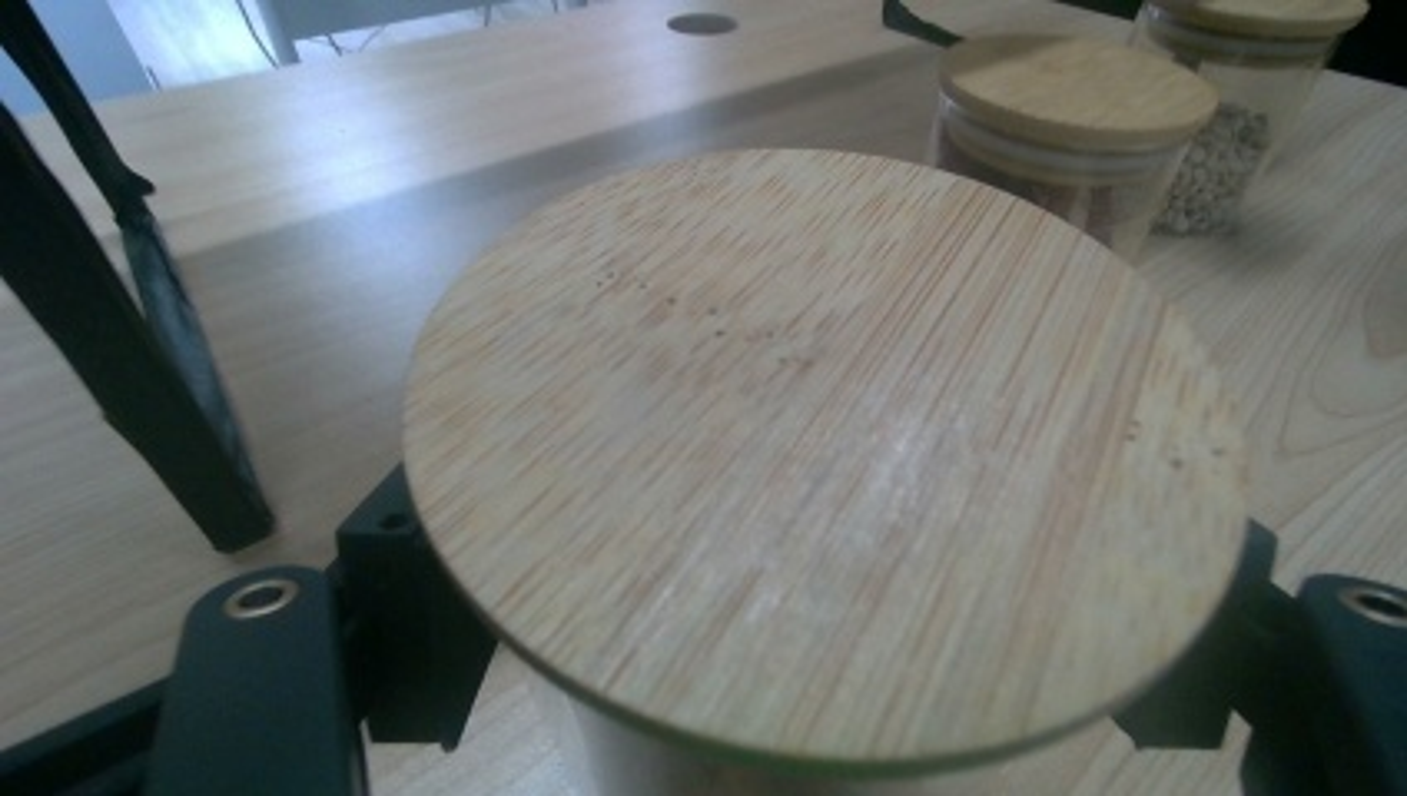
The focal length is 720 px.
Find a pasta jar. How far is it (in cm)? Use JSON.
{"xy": [1073, 114], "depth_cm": 16.7}
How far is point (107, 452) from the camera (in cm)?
20.1
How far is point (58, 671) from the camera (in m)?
0.155
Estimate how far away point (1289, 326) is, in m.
0.248
